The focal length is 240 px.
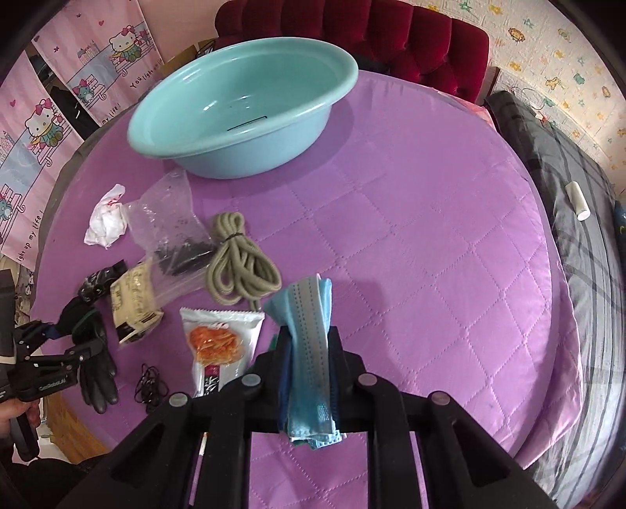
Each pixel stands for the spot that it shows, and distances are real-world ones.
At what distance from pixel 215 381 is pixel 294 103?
353 millimetres

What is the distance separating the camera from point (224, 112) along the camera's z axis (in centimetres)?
29.2

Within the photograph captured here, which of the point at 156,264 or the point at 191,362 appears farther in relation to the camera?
the point at 156,264

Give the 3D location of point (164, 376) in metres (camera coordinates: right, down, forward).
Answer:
(-0.144, 0.105, 0.193)

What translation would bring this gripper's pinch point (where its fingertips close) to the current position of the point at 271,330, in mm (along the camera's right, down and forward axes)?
(-33, 13, 69)

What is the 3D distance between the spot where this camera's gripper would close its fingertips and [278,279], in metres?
0.079

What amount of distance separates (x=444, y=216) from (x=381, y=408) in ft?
0.705

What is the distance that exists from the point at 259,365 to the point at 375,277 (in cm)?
14.0

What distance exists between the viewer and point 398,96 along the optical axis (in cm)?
28.9

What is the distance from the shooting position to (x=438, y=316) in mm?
185

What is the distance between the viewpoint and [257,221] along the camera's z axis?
0.234 m

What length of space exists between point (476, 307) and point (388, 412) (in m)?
0.178

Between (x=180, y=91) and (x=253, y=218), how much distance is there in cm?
24.6

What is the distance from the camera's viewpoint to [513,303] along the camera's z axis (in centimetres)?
17.7

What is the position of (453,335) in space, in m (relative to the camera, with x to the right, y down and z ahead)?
(0.126, 0.056, 0.178)

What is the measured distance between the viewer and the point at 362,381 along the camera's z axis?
78 millimetres

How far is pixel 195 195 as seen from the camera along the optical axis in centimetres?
25.3

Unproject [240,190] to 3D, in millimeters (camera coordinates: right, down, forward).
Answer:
(-76, -90, 250)

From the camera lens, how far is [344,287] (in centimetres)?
20.4

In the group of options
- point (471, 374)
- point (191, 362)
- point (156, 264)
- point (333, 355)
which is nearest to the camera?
point (333, 355)

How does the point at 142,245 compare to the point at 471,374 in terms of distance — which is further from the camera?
the point at 142,245

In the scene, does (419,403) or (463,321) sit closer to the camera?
(419,403)

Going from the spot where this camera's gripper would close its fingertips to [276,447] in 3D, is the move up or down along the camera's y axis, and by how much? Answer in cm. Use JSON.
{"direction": "down", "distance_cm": 11.5}

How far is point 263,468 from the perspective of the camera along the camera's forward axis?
160 millimetres

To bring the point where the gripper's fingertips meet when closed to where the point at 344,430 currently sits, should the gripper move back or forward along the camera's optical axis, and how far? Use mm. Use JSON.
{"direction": "back", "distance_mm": 61}

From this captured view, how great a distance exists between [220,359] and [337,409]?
131 millimetres

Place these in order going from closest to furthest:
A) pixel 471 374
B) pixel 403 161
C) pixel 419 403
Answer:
pixel 419 403
pixel 471 374
pixel 403 161
